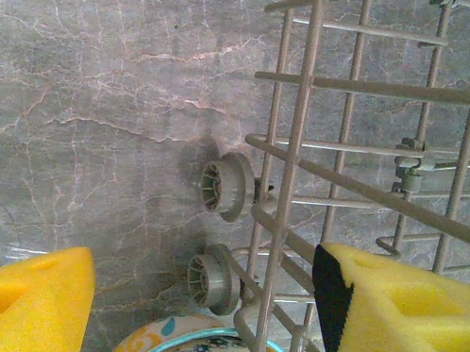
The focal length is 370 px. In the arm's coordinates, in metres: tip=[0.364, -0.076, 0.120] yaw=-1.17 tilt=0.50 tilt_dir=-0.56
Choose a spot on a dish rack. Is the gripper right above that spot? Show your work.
Dish rack: at (222, 281)
Where the gripper would land: (118, 163)
Gap right in the image ≈ 0.039 m
Gap up in the image ≈ -0.054 m
Image right, in the arm's axes = (cos(yaw), sin(yaw)) = (cos(-1.17), sin(-1.17)) = (0.390, -0.921)
Image up, in the arm's axes = (-sin(yaw), cos(yaw)) = (0.921, 0.390)
Move = gap right × image right + gap up × image up = 0.039 × (0.390, -0.921) + (-0.054) × (0.921, 0.390) = (-0.035, -0.057) m
New position = tip + move = (0.364, -0.076) + (-0.035, -0.057) = (0.329, -0.133) m
Length of the move = √((-0.035)² + (-0.057)²) = 0.067 m
Lined up (within 0.02 m)? 0.067 ≥ 0.02, so no
